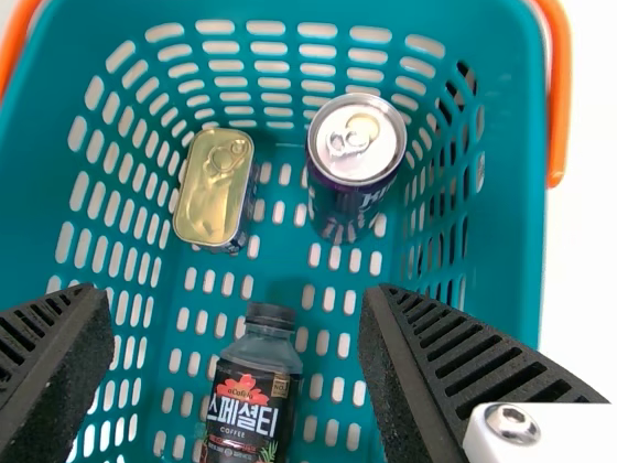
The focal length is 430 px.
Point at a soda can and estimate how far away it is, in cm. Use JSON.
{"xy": [356, 148], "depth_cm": 24.2}
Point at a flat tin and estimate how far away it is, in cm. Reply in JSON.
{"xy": [213, 189], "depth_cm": 36.0}
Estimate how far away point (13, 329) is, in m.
0.095
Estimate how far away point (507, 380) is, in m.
0.080
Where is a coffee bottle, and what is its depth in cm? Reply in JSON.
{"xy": [247, 423], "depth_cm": 30.3}
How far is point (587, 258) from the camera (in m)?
0.327
